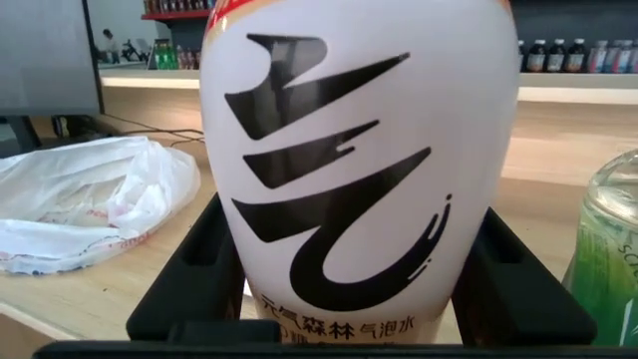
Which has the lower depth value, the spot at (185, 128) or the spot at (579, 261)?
spot at (579, 261)

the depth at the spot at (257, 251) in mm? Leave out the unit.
75

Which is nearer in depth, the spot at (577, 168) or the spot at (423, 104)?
spot at (423, 104)

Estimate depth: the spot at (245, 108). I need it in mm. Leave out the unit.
61

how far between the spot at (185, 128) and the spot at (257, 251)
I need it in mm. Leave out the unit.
838

